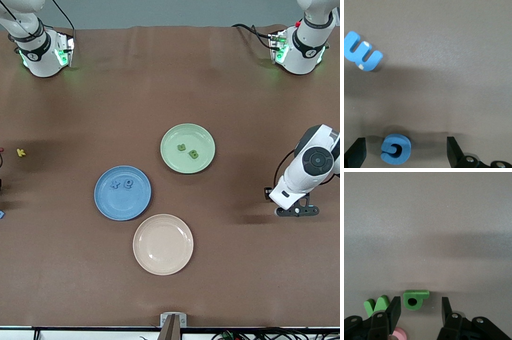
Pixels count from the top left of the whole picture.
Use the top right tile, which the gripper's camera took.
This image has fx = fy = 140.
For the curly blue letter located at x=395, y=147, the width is 3.1 centimetres.
